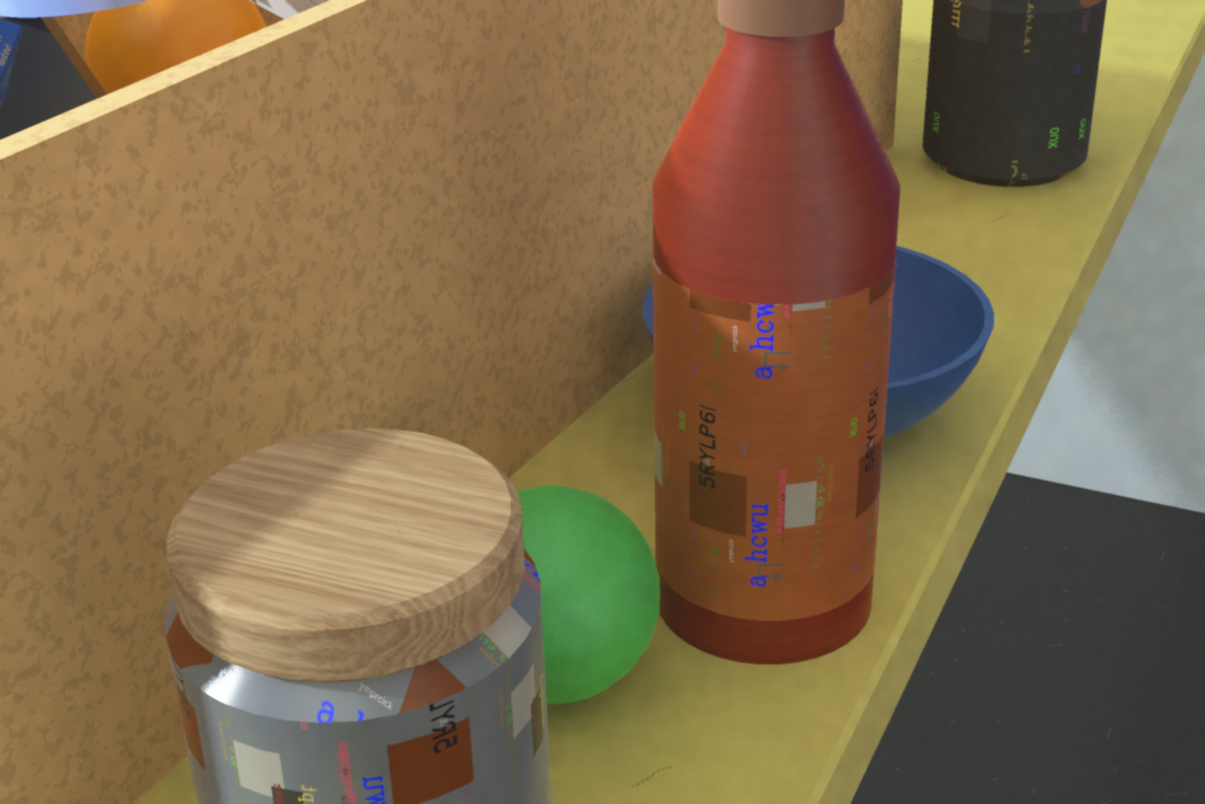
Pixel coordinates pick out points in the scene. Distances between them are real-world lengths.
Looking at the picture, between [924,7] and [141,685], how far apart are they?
700 millimetres

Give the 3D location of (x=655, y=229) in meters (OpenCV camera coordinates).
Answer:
(0.013, -0.043, 0.428)

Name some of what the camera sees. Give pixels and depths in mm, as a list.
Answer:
- jar [359, 627]: 294 mm

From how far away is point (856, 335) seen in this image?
421 millimetres

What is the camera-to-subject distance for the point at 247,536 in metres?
0.315

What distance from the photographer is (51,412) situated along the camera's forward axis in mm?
368

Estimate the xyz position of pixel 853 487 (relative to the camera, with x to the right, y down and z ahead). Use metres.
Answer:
(0.065, 0.022, 0.445)

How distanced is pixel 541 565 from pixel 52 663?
116mm

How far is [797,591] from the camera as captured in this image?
1.487ft

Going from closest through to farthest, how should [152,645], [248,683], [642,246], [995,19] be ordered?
1. [248,683]
2. [152,645]
3. [642,246]
4. [995,19]

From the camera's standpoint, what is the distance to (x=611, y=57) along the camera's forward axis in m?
0.544

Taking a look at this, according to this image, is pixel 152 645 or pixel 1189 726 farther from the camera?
pixel 1189 726

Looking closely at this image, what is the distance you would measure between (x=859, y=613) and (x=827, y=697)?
30mm

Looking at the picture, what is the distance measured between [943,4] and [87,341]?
46.5cm

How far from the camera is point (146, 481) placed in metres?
0.400

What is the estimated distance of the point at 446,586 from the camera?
301mm

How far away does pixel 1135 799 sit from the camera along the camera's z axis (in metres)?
1.649
